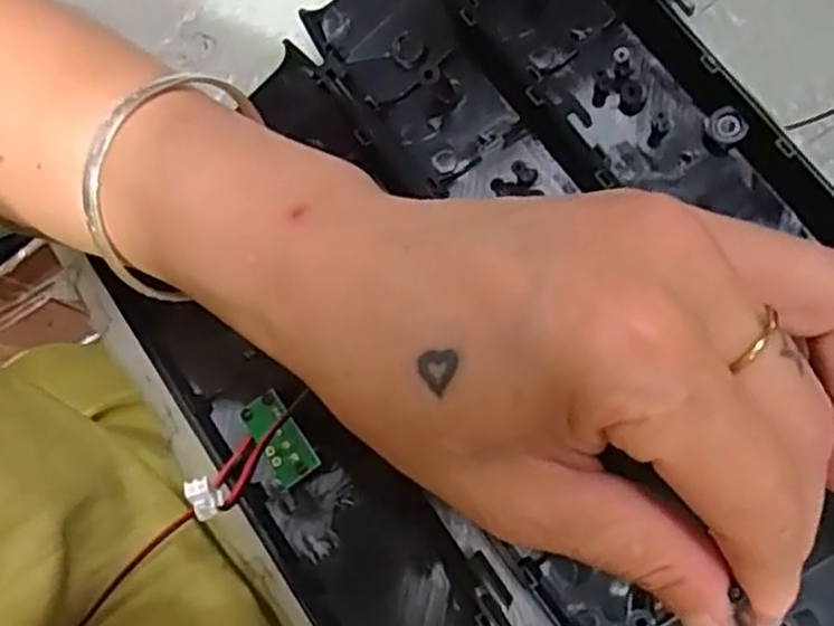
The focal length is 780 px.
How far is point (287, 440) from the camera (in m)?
0.25
